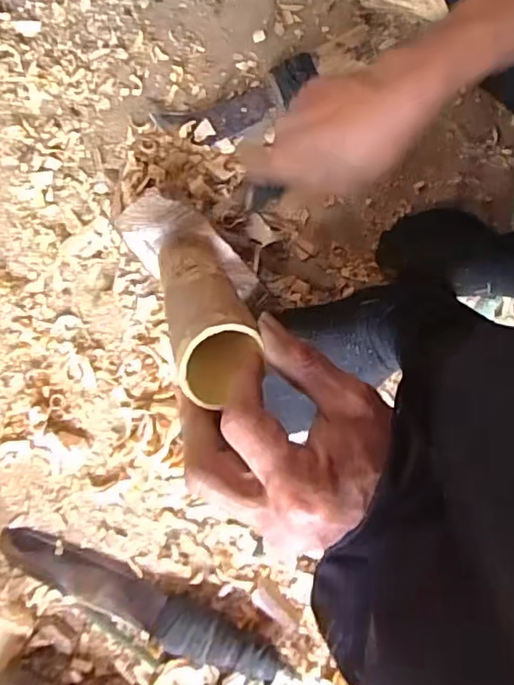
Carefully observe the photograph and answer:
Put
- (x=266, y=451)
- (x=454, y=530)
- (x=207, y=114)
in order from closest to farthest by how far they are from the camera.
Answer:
(x=454, y=530), (x=266, y=451), (x=207, y=114)

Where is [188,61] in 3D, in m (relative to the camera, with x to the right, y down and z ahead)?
(-0.074, -0.307, 0.559)

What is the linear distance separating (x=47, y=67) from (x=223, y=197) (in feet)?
0.79

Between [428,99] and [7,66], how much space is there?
46.1 centimetres

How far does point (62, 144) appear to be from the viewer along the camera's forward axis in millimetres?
560

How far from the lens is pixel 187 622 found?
0.56 m

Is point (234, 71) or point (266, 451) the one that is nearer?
point (266, 451)

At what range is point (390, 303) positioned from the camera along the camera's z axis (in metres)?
0.45

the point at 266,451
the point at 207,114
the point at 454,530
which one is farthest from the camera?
the point at 207,114

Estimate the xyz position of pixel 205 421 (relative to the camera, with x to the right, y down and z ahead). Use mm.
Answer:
(-28, 35, 329)

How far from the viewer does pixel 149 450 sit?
1.827 feet

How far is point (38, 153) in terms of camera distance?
559 millimetres

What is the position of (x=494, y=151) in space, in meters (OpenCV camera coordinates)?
(0.247, -0.204, 0.557)

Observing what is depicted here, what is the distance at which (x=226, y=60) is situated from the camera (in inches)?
22.16

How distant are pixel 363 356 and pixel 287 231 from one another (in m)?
0.16

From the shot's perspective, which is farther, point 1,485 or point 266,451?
point 1,485

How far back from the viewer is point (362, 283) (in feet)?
1.82

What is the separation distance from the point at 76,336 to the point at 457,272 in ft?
1.18

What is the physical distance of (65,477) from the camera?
569 millimetres

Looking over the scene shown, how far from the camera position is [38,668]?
1.833 feet

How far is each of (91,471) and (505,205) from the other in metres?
0.47

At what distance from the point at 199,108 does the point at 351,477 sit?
0.42 m
